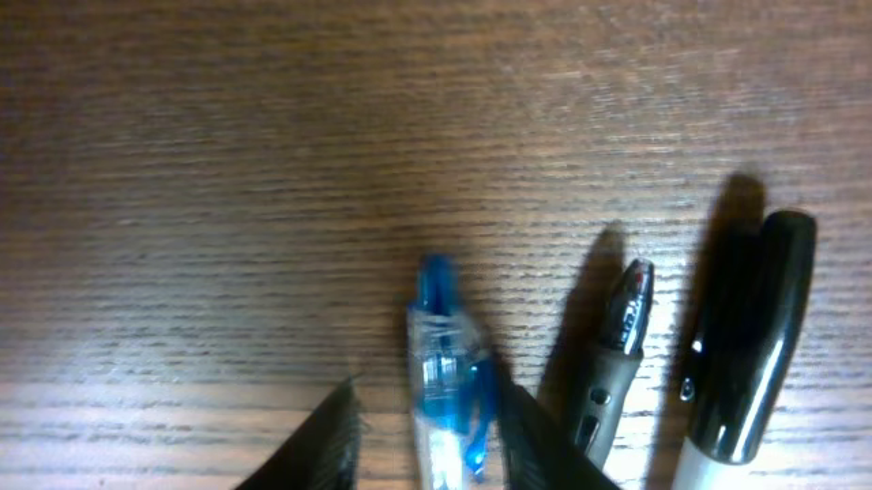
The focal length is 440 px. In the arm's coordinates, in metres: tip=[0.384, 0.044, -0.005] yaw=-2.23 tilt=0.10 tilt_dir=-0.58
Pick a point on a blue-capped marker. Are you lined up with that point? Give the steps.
Blue-capped marker: at (450, 355)
Where the gripper would land: (431, 405)
Error right in the picture ≈ 0.004 m
Error up in the picture ≈ 0.016 m
Picture right, in the arm's axes = (cos(yaw), sin(yaw)) = (cos(-2.23), sin(-2.23)) = (-0.612, -0.790)
Picture up, in the arm's axes = (-sin(yaw), cos(yaw)) = (0.790, -0.612)
Move = error right * picture right + error up * picture up = 0.004 * (-0.612, -0.790) + 0.016 * (0.790, -0.612) = (0.010, -0.013) m
Goal = tip + move = (0.384, 0.044) + (0.010, -0.013) = (0.394, 0.031) m
Length of the move = sqrt(0.010^2 + (-0.013)^2) = 0.016 m
Lined up (within 0.02 m)? 0.016 < 0.02, so yes
